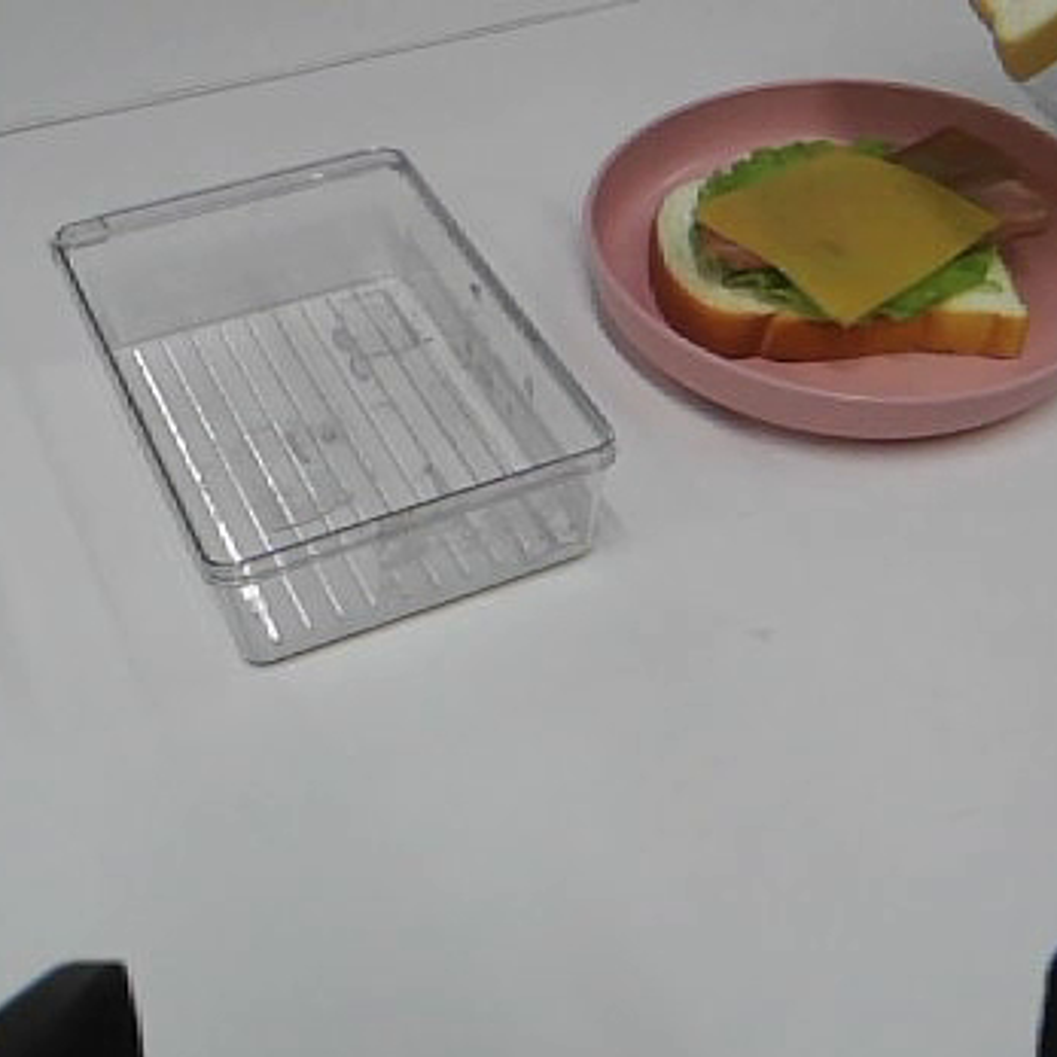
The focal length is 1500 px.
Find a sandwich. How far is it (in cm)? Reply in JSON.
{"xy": [811, 251], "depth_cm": 55.8}
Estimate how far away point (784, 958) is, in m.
0.406
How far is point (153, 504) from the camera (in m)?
0.515
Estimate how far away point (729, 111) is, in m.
0.638
